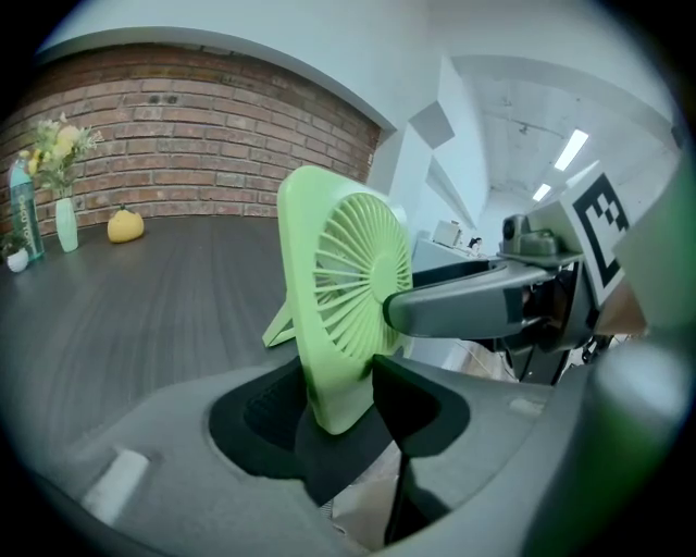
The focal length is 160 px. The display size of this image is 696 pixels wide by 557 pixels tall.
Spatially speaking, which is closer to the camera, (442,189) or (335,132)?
(335,132)

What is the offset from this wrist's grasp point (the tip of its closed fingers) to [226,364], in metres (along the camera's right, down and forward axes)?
(-0.108, 0.022, 0.001)

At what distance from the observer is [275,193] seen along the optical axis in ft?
2.200

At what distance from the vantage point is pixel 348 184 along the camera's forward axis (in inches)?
3.77

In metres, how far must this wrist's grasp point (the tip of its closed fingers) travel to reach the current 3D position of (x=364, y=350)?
0.012

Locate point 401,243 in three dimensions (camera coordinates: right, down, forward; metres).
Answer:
(0.047, -0.027, 0.131)

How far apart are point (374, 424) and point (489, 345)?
0.120 metres

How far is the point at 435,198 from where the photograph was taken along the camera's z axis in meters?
1.722

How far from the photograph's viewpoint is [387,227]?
119mm

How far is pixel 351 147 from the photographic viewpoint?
0.792 m

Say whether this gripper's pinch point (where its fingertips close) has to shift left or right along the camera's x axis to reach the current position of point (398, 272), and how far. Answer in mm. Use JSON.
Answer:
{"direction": "right", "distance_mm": 35}

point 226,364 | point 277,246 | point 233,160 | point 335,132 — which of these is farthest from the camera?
point 335,132

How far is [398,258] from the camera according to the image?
127mm

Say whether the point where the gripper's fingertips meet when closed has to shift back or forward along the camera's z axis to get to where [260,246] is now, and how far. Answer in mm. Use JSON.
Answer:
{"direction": "forward", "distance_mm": 253}

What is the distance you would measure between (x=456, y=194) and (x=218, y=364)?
2663 millimetres

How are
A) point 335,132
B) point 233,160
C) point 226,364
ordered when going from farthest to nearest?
1. point 335,132
2. point 233,160
3. point 226,364

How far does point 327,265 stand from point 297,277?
0.017m

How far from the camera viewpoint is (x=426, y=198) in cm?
158.0

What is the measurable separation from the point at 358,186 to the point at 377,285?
0.067 metres

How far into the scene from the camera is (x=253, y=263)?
0.281m

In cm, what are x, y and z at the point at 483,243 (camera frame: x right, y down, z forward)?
(451.4, -107.6, 437.4)

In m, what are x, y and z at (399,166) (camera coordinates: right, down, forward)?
(0.322, -0.643, 0.837)

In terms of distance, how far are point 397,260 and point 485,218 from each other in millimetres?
6379

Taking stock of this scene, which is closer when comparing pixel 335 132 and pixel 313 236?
pixel 313 236

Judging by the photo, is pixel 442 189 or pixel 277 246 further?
pixel 442 189

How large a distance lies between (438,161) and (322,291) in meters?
1.697

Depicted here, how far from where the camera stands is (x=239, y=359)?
12.0 cm
